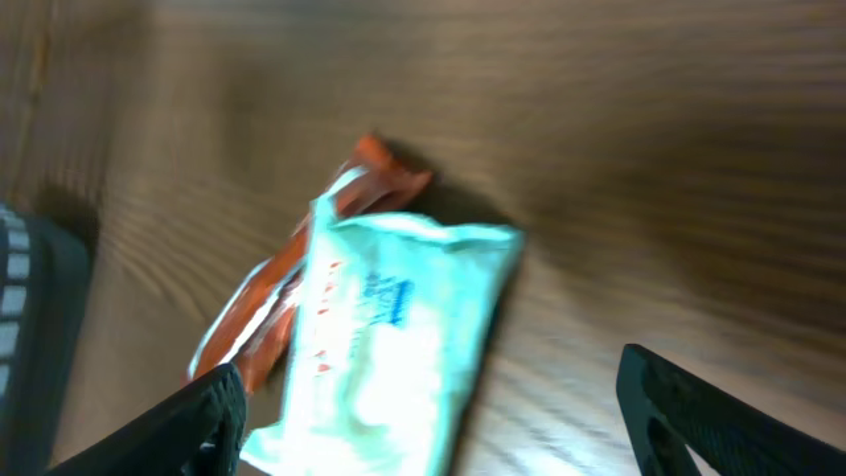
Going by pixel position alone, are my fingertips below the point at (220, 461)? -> No.
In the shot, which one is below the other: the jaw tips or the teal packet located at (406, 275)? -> The jaw tips appear below the teal packet located at (406, 275) in the shot.
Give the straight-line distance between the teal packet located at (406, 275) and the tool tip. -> Around 5.7 centimeters to the teal packet located at (406, 275).
